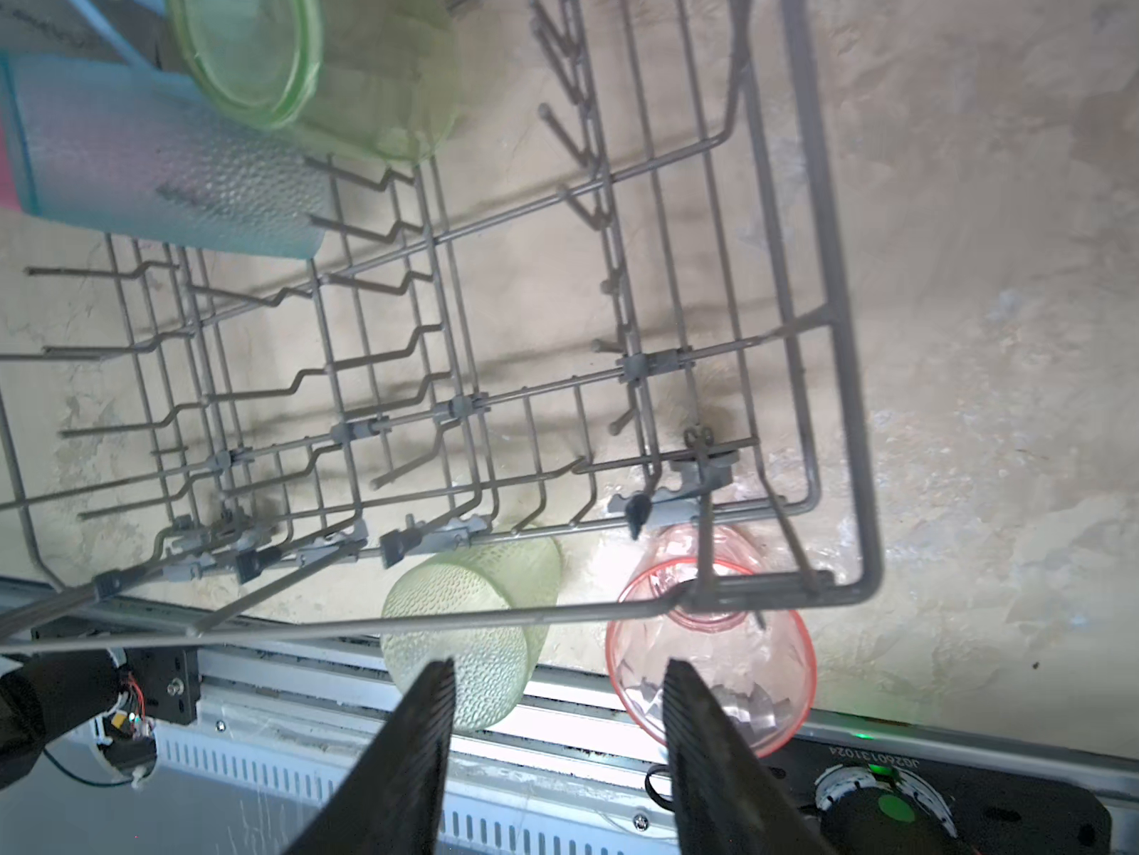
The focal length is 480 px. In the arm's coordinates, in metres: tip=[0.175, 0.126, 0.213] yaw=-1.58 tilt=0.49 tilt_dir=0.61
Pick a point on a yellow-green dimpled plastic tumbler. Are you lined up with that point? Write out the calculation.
Yellow-green dimpled plastic tumbler: pixel (332, 73)
Going straight down, the gripper lands at: (654, 485)
Error right in the image ≈ -0.108 m
Error up in the image ≈ 0.165 m
Image right, in the arm's axes = (cos(yaw), sin(yaw)) = (cos(-1.58), sin(-1.58)) = (-0.009, -1.000)
Image up, in the arm's axes = (-sin(yaw), cos(yaw)) = (1.000, -0.009)
Move = error right * image right + error up * image up = -0.108 * (-0.009, -1.000) + 0.165 * (1.000, -0.009) = (0.166, 0.107) m
Goal = tip + move = (0.175, 0.126) + (0.166, 0.107) = (0.341, 0.233) m
Length of the move = sqrt(0.166^2 + 0.107^2) = 0.197 m
Lined up (within 0.02 m)? 0.197 >= 0.02, so no
